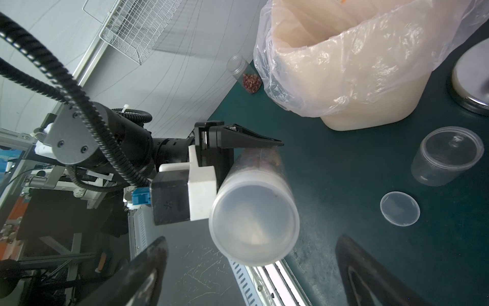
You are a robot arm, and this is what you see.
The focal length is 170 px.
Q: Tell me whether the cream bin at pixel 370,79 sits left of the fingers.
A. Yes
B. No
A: B
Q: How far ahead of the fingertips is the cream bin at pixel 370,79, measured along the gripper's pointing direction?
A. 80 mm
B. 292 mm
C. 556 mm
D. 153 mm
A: D
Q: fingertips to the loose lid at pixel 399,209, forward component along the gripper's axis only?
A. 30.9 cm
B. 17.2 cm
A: B
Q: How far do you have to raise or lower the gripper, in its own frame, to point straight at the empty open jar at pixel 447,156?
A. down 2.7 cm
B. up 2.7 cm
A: A
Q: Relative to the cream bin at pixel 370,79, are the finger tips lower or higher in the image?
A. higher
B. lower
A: B
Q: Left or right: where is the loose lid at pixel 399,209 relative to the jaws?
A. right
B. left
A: A
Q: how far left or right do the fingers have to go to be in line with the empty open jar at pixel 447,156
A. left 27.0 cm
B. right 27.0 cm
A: B
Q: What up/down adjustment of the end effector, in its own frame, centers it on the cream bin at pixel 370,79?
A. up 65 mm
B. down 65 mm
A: A
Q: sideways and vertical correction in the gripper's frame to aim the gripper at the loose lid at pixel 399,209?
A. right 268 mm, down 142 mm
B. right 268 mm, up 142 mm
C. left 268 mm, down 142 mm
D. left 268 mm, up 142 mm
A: A
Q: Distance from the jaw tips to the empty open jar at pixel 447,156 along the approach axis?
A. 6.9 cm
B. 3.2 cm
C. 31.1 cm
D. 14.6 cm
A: D
